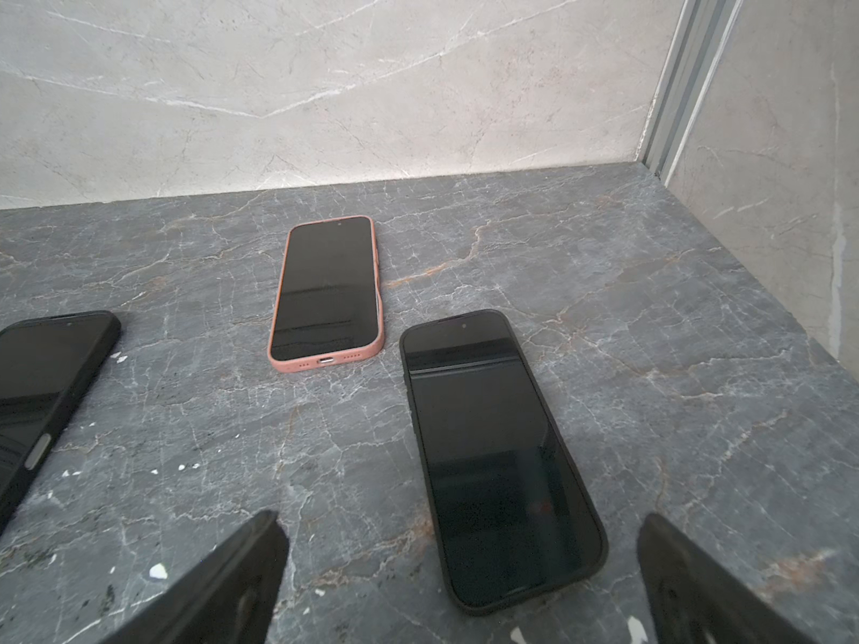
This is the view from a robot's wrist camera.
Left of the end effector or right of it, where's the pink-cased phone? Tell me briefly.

From what I can see, left.

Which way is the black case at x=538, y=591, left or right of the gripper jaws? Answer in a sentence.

Pretty sure it's right.

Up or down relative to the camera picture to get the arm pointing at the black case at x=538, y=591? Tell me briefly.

Down, in the camera frame.

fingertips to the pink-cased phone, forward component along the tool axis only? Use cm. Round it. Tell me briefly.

Around 13 cm to go.

